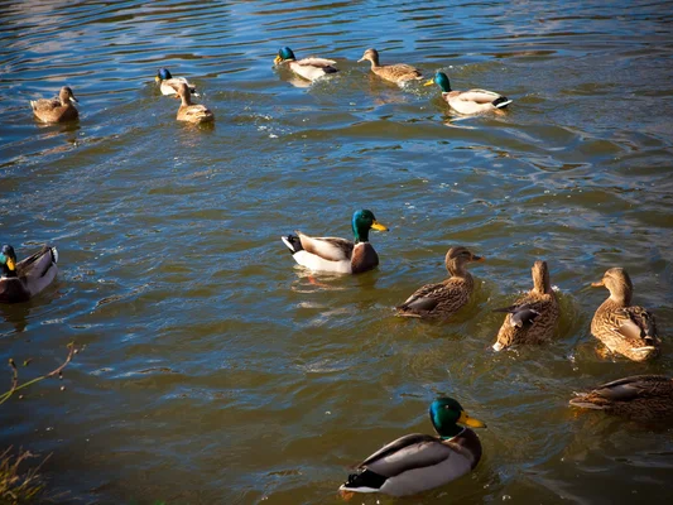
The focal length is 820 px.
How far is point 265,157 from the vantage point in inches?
464

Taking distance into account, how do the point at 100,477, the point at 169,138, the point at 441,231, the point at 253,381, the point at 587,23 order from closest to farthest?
1. the point at 100,477
2. the point at 253,381
3. the point at 441,231
4. the point at 169,138
5. the point at 587,23

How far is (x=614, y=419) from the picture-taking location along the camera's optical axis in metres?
6.02

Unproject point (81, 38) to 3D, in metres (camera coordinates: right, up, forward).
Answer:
(-6.41, 5.38, 20.62)

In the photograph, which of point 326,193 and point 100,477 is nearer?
point 100,477

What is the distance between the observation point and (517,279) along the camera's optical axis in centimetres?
821

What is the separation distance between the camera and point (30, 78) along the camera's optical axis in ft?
56.6

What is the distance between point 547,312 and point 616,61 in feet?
28.2

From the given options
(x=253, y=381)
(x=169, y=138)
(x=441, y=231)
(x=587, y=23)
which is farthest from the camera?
(x=587, y=23)

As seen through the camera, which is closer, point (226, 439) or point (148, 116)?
point (226, 439)

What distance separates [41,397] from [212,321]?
5.65ft

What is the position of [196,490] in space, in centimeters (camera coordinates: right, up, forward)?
(-97, -165, 569)

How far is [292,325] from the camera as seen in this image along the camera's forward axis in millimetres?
7772

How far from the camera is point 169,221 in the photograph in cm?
1007

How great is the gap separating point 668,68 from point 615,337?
8.26 meters

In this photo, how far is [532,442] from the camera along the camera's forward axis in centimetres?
583

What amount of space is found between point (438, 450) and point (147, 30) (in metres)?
18.0

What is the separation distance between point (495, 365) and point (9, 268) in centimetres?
517

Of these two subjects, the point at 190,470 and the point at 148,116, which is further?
the point at 148,116

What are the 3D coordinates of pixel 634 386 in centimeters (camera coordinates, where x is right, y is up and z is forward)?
(215, -97, 587)

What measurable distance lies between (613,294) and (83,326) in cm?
501

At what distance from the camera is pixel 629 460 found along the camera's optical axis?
558 centimetres

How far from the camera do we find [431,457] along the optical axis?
537 centimetres
